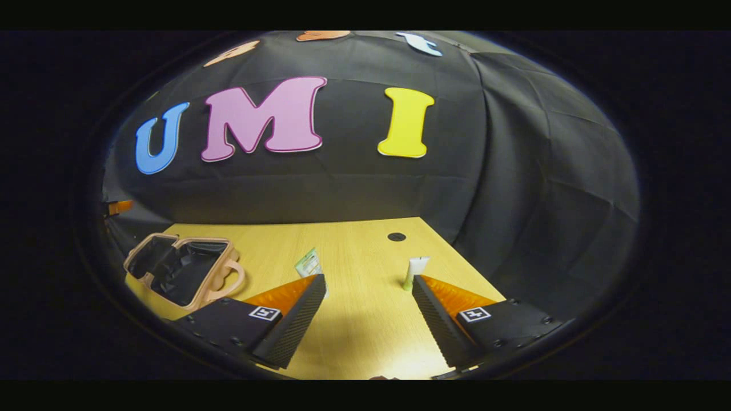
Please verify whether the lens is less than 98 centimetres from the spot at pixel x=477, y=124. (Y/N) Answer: Y.
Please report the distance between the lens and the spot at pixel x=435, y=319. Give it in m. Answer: Approximately 0.088 metres.
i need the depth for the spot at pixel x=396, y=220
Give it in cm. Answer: Close to 68.3 centimetres.
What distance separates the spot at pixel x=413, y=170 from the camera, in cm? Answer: Close to 59.3 centimetres.
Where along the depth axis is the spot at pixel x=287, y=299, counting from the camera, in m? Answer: Its depth is about 0.099 metres.
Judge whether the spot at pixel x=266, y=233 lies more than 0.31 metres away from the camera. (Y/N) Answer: Y.
